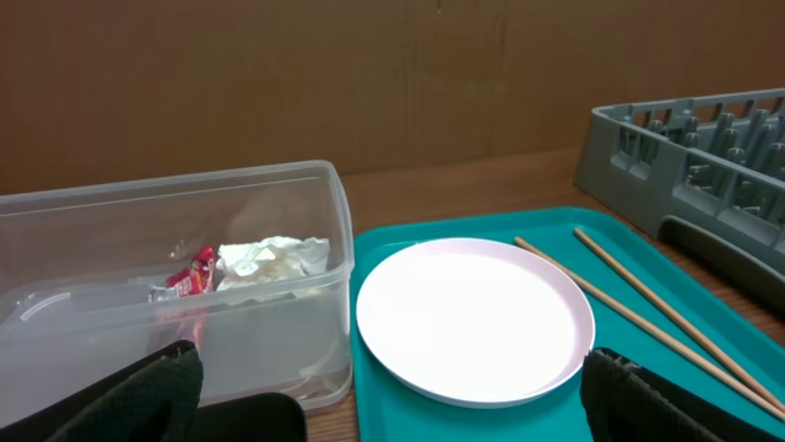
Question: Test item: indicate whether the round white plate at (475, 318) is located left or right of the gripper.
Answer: right

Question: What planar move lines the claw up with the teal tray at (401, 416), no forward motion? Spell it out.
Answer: right one centimetre; down sixteen centimetres

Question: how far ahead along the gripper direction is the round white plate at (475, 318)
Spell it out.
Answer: nineteen centimetres

